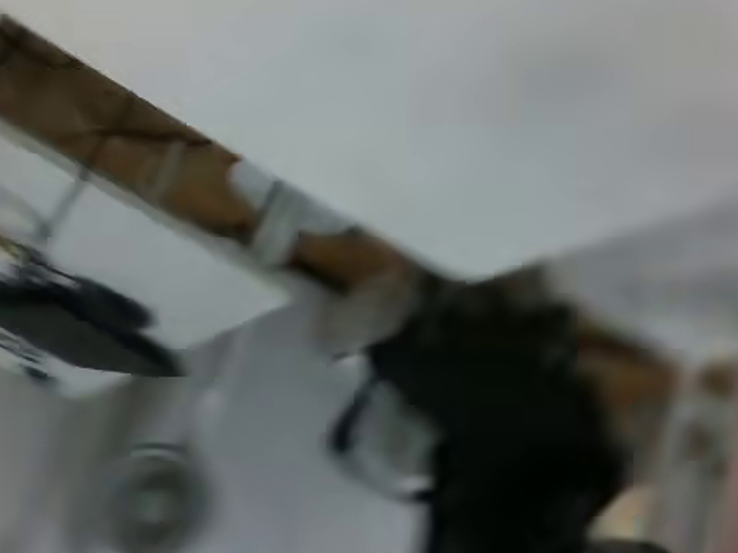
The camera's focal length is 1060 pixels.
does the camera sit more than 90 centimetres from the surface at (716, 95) nope
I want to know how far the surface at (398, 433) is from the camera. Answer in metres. The depth of the surface at (398, 433) is 2.73 metres.
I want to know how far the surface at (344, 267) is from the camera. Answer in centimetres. The surface at (344, 267) sits 278 centimetres from the camera.
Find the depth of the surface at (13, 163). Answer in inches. The range from the camera to the surface at (13, 163) is 47 inches.
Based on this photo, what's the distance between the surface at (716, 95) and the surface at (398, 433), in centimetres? The distance separating the surface at (716, 95) and the surface at (398, 433) is roughly 224 centimetres.
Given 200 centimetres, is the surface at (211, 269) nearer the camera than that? yep
